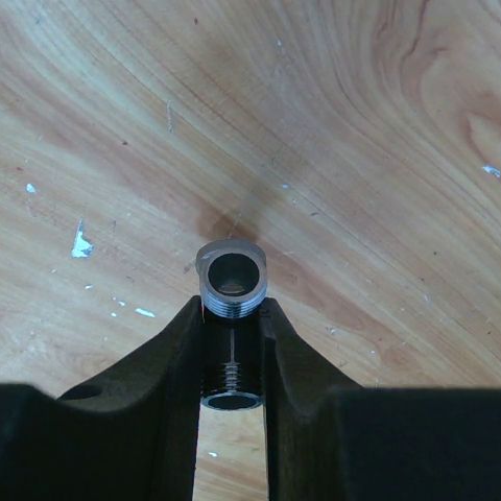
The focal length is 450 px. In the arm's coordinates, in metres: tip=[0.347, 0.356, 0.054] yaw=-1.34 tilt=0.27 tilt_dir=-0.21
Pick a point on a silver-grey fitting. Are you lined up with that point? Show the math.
Silver-grey fitting: at (231, 260)
Spot straight below the gripper: (235, 307)
Error right in the image ≈ -0.002 m
Error up in the image ≈ 0.015 m
Image right, in the arm's axes = (cos(yaw), sin(yaw)) = (cos(-1.34), sin(-1.34)) = (0.229, -0.973)
Image up, in the arm's axes = (-sin(yaw), cos(yaw)) = (0.973, 0.229)
Move = error right × image right + error up × image up = -0.002 × (0.229, -0.973) + 0.015 × (0.973, 0.229) = (0.014, 0.005) m
Goal = tip + move = (0.347, 0.356) + (0.014, 0.005) = (0.361, 0.361) m
Distance to move = √(0.014² + 0.005²) = 0.015 m
Lined up (within 0.02 m)? 0.015 < 0.02, so yes
